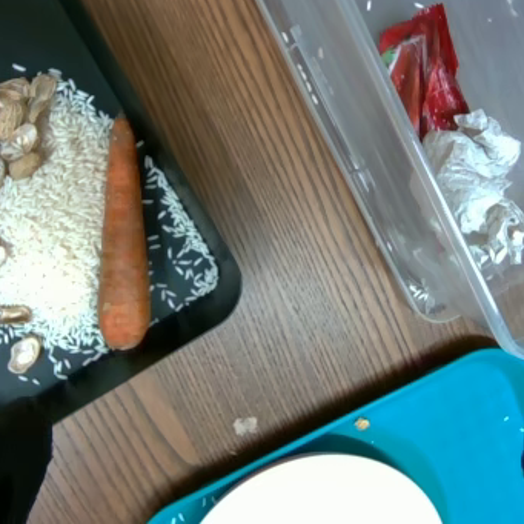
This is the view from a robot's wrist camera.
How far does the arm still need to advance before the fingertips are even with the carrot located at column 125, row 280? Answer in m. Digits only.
0.162
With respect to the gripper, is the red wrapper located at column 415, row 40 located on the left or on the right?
right
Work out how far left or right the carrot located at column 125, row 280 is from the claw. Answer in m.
left 0.088
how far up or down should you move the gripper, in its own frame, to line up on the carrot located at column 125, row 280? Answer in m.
down 0.061
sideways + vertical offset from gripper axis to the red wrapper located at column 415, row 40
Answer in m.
right 0.073; up 0.054
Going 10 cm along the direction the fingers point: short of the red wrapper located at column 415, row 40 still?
yep
